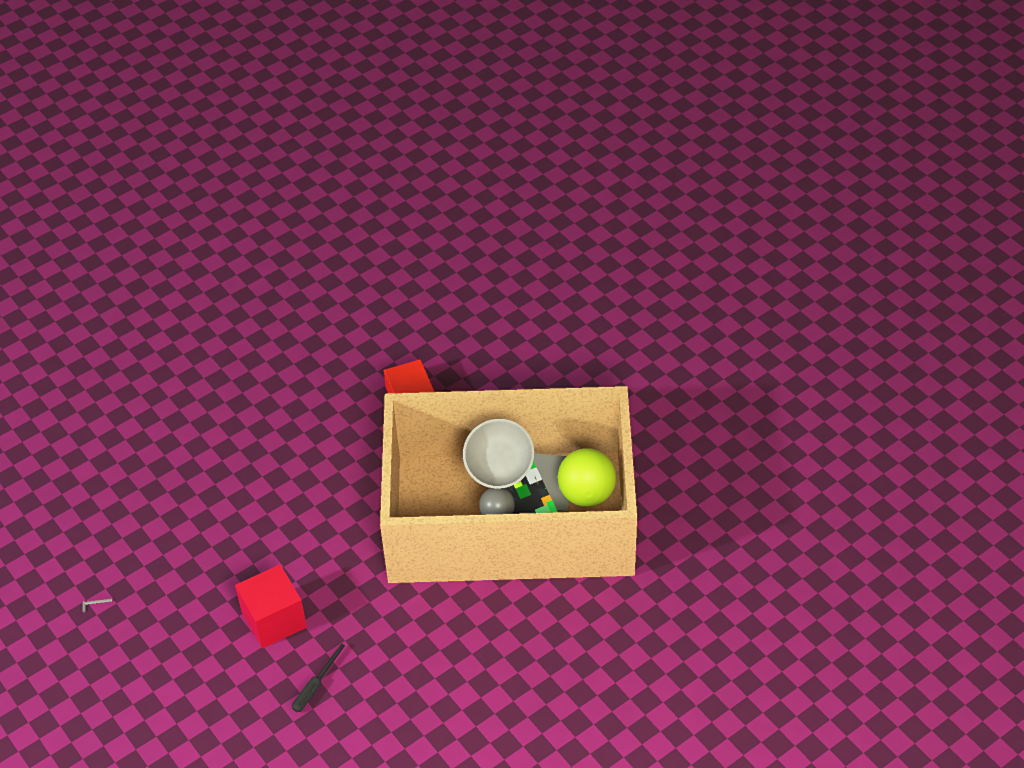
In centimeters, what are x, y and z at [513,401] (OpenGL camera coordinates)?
(0.2, -2.2, -230.5)

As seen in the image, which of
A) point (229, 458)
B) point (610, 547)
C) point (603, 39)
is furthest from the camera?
point (603, 39)

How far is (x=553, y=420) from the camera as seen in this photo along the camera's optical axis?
7.659 feet

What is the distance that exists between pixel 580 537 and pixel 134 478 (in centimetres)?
59.5

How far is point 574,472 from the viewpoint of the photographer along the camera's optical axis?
2.230 m

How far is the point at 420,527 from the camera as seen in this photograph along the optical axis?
2.181 metres

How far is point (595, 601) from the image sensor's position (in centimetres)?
224.3

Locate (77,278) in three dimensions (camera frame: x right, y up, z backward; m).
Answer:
(-0.609, 0.148, -2.613)

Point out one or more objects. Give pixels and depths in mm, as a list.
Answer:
- screwdriver (313, 684): 2162 mm
- bowl (498, 453): 2274 mm

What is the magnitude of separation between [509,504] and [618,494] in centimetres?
17.4

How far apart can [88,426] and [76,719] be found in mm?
439

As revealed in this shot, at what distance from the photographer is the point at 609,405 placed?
2.314 metres

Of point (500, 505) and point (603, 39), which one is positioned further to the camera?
point (603, 39)

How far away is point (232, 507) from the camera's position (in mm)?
2348

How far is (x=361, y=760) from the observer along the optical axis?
6.932 ft

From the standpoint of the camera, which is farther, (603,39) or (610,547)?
(603,39)

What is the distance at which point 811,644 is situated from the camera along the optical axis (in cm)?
219.6

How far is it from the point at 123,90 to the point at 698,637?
1295 millimetres
